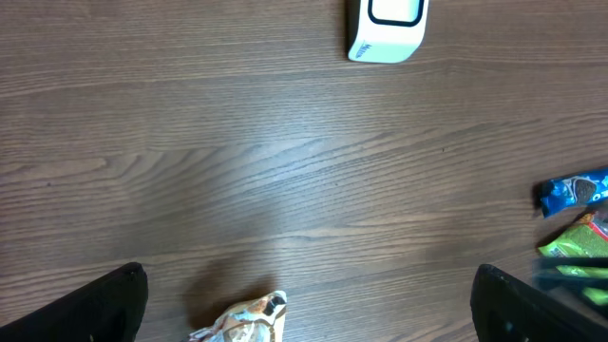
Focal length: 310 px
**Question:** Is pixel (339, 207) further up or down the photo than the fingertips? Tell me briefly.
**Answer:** Pixel (339, 207) is further up in the photo.

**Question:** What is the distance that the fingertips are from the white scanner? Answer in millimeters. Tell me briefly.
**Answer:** roughly 371 millimetres

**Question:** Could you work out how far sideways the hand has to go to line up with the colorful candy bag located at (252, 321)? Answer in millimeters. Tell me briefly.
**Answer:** 59 millimetres left, more or less.

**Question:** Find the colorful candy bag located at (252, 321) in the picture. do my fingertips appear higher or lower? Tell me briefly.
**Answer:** In the picture, the fingertips appear higher than the colorful candy bag located at (252, 321).

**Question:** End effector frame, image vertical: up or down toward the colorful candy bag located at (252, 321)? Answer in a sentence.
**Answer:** That's a move down.

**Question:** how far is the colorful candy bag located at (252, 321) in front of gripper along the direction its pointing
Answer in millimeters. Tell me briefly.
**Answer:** Around 162 millimetres forward.

